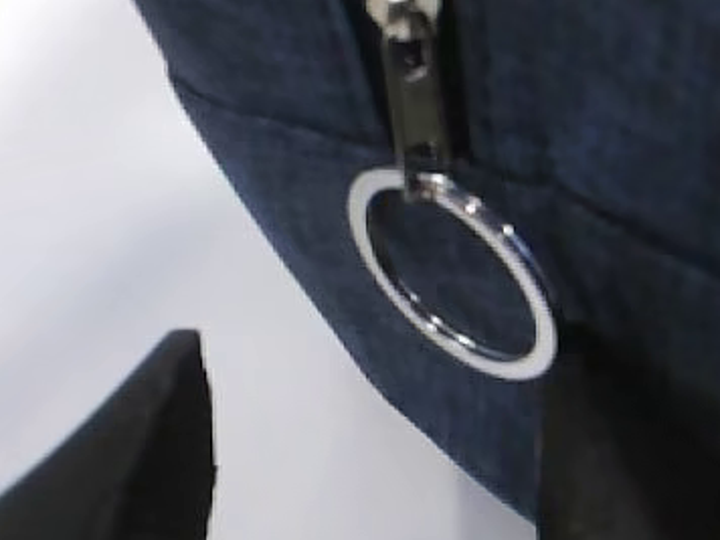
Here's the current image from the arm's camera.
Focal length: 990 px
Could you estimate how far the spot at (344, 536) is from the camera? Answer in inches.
Roughly 7.6in.
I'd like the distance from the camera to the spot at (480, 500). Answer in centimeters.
Its depth is about 18.9cm.
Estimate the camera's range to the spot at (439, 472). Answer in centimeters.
Estimated at 19.6cm.
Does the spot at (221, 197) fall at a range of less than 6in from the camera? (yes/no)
no
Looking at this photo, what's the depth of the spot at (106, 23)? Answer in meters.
About 0.335m.
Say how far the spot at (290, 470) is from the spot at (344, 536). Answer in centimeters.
It's about 2.0cm.
